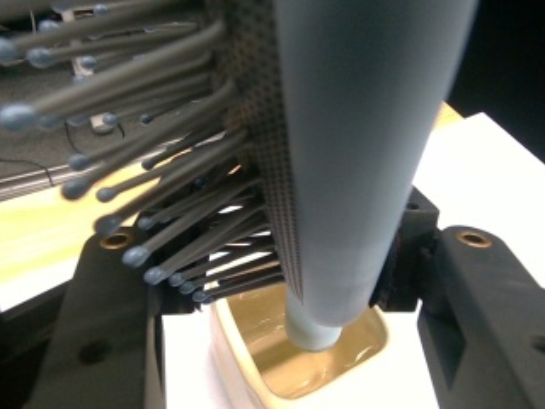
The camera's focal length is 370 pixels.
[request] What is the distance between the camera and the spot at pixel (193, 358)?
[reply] About 263mm.
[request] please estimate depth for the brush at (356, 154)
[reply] About 51mm.
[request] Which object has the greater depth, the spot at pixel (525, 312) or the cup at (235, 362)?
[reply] The cup at (235, 362).
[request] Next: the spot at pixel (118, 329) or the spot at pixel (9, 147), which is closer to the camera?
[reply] The spot at pixel (118, 329).
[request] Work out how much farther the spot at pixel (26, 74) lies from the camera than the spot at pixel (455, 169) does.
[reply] About 978mm.
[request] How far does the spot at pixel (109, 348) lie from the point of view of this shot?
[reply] About 55mm.
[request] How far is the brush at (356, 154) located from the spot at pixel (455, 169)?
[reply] About 417mm.
